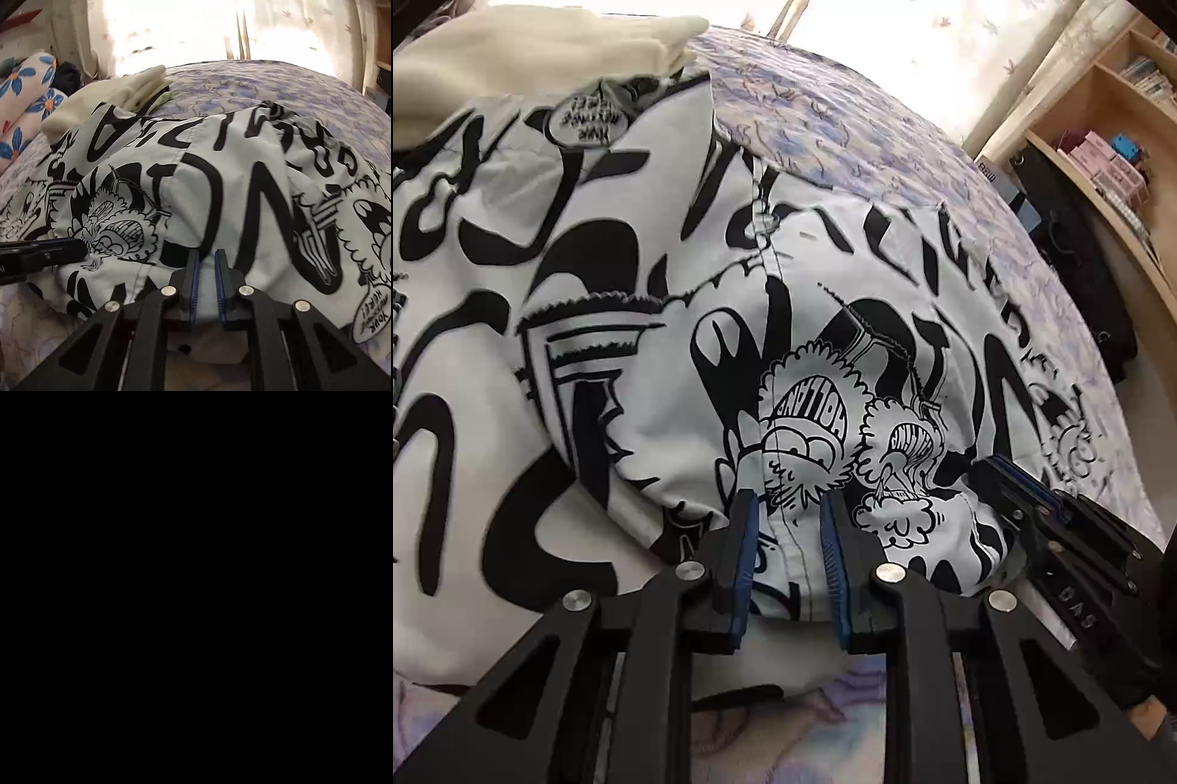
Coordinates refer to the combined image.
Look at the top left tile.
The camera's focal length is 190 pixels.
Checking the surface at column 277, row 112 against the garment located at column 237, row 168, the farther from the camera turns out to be the surface at column 277, row 112.
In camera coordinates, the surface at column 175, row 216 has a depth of 0.124 metres.
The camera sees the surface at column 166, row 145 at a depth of 0.165 metres.
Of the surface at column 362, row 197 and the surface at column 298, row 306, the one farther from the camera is the surface at column 362, row 197.
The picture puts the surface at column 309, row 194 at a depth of 0.143 metres.
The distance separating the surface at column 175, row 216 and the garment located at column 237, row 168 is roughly 0.056 metres.
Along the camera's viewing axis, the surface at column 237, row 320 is 0.060 metres out.
